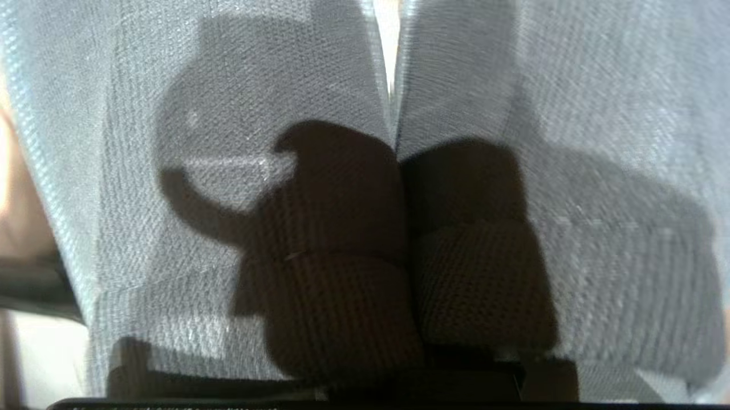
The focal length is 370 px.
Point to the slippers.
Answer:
[320,187]

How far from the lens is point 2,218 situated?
510 millimetres
